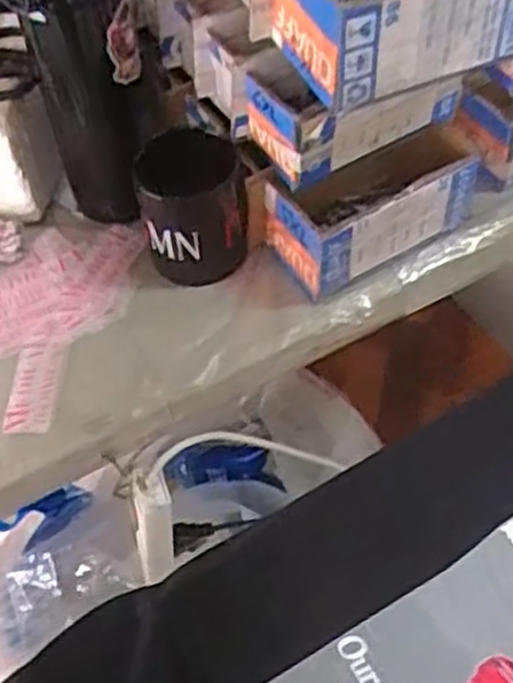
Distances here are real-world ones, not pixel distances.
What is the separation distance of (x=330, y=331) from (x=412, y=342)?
0.83 m

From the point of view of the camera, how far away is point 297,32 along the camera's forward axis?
57.0 centimetres

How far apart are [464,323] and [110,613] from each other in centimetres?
114.4

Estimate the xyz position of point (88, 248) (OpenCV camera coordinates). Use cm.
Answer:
(-14.2, -7.8, 73.4)

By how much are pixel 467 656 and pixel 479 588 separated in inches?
1.37

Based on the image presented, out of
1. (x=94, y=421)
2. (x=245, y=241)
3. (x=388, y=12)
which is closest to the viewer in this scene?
(x=388, y=12)

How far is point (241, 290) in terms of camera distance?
27.63 inches

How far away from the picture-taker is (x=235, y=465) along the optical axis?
862 millimetres

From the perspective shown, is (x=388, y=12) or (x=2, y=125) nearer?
(x=388, y=12)

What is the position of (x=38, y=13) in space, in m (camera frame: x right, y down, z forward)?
(-0.144, -0.217, 0.589)

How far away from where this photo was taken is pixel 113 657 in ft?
1.36

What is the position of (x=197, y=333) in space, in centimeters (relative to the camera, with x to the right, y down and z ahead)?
(-4.6, -0.6, 67.3)

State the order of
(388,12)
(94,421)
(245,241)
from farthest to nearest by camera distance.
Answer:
(245,241)
(94,421)
(388,12)

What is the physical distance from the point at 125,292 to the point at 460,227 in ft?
0.95

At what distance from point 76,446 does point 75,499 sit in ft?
0.67

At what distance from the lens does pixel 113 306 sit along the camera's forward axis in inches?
27.44

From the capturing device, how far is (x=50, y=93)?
71.2 centimetres

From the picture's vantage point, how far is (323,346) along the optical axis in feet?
2.24

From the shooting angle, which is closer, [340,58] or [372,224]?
[340,58]

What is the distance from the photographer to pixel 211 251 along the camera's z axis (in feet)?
2.28

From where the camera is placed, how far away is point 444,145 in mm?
733

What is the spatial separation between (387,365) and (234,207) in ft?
2.83

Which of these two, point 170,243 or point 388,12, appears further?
point 170,243
